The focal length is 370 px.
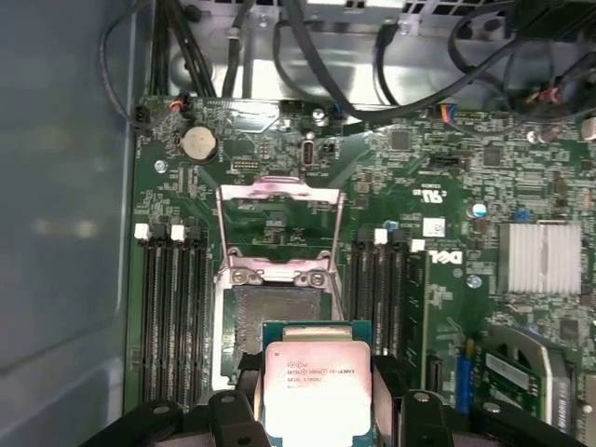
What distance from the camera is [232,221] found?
8.97 inches

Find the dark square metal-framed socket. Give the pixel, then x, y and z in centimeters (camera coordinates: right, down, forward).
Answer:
(265,304), at (-1.9, 4.6, 22.3)

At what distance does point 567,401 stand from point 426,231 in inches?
4.30

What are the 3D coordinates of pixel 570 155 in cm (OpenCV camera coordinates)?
(17.5, -4.7, 23.3)

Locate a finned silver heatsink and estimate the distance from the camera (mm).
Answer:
[545,258], 222 mm

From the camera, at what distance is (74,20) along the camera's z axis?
16.5 cm

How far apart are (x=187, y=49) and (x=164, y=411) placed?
0.218 meters

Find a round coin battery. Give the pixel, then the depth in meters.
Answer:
(197,142), 0.223 meters

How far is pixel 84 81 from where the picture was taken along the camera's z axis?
6.88 inches

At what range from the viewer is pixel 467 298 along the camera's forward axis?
9.05 inches

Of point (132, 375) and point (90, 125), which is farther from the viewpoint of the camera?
point (132, 375)

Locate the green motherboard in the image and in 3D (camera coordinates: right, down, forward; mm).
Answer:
(438,214), at (88, -8, 231)

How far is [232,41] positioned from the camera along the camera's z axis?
24.4 cm

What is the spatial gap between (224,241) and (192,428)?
13.4 centimetres

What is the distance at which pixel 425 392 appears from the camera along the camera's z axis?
0.357 feet

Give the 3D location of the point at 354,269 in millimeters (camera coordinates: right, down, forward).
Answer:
(35, 25, 227)

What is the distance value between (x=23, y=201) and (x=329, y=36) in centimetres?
20.3

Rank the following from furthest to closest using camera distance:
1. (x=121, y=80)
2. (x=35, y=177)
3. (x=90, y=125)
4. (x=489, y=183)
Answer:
(x=489, y=183), (x=121, y=80), (x=90, y=125), (x=35, y=177)

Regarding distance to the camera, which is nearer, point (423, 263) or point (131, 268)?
point (423, 263)

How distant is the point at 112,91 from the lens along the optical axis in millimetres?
190

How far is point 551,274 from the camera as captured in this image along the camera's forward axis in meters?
0.222
